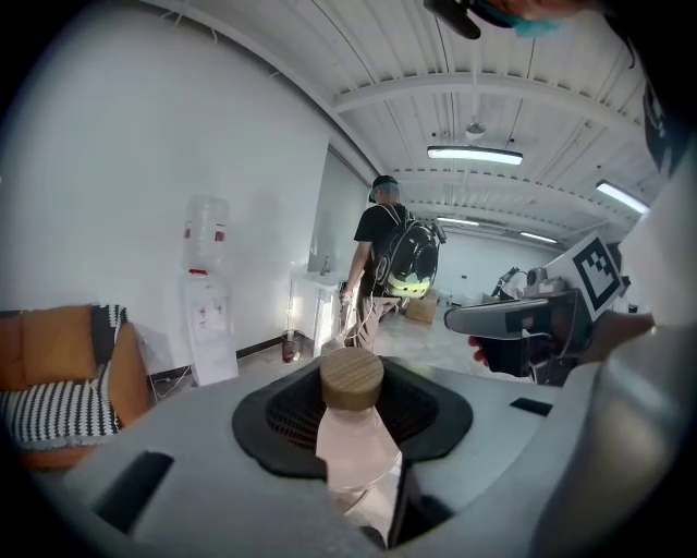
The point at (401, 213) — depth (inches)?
36.0 in from the camera.
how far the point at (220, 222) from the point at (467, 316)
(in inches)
The distance is about 41.3 in.
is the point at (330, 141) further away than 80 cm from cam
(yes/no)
yes
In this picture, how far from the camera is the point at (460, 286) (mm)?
Maybe 4059 mm.
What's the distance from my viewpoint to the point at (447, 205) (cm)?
The point at (447, 205) sits about 347.0 cm away.
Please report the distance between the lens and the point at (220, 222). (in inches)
I'd estimate 28.5 in.
